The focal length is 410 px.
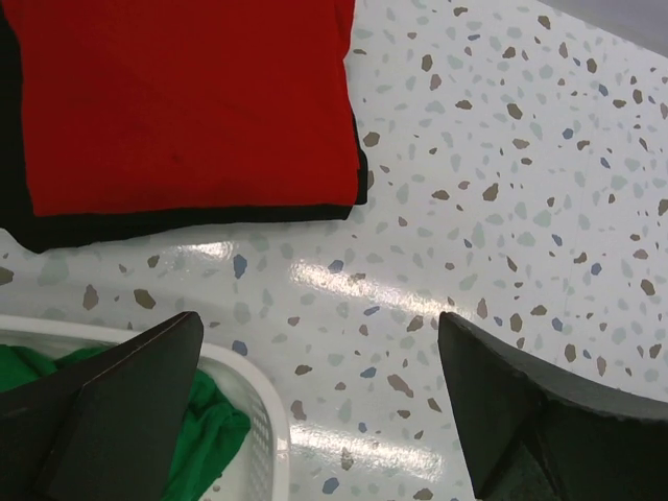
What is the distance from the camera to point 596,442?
59mm

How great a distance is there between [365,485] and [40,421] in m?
0.358

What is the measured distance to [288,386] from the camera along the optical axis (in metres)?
0.364

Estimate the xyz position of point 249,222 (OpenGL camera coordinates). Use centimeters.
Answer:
(-7.6, 2.6, -34.1)

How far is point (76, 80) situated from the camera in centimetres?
26.5

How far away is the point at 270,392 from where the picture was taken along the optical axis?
0.920 ft

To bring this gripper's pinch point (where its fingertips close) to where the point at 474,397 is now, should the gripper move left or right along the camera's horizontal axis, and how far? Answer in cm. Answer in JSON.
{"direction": "right", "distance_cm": 4.4}

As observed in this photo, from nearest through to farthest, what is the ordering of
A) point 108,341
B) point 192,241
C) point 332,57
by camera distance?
1. point 108,341
2. point 332,57
3. point 192,241

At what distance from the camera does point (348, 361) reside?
378 mm

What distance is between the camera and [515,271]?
0.426 meters

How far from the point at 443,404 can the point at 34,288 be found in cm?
37.5

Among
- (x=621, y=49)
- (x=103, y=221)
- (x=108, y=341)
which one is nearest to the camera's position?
(x=108, y=341)

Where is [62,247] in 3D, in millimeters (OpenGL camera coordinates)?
(-235, 5, -339)

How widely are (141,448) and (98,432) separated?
0.022 m

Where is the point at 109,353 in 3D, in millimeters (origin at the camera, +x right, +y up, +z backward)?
(-59, -25, -102)

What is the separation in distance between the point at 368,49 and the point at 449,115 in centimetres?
10.9

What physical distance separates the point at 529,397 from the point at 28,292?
1.267 ft

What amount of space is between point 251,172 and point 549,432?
260 mm

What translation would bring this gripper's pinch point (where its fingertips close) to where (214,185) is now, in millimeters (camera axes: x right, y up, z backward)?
(-80, 73, -137)

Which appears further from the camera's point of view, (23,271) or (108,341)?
(23,271)

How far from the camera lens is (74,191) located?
0.841 ft

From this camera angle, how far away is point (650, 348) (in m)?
0.450

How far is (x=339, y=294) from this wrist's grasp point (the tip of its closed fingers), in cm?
23.7

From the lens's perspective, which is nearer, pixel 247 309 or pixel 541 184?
pixel 247 309

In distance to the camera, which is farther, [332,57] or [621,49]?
[621,49]

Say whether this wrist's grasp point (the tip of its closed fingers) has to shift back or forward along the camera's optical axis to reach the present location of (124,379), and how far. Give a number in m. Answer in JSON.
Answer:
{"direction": "back", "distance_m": 0.054}

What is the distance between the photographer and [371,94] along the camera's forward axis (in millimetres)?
418
